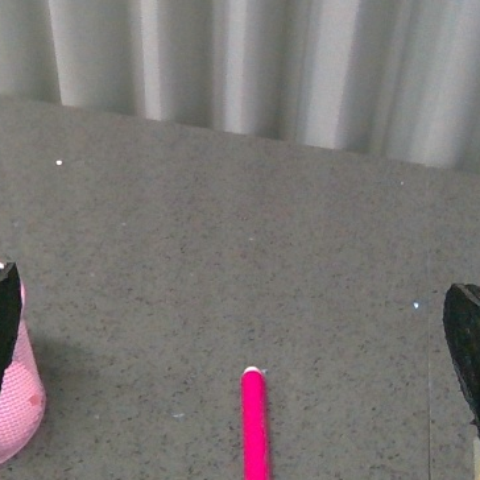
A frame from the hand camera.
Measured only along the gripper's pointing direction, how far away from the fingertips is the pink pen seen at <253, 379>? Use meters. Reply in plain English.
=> The along-axis distance from the fingertips to the pink pen seen at <253, 379> works out to 0.169 meters.
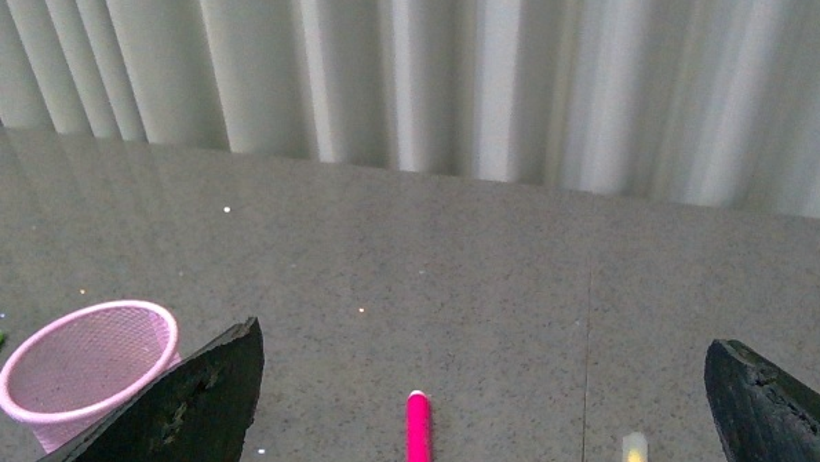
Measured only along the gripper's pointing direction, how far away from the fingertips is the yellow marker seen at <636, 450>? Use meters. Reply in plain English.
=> The along-axis distance from the fingertips to the yellow marker seen at <636, 450> works out to 0.157 meters.
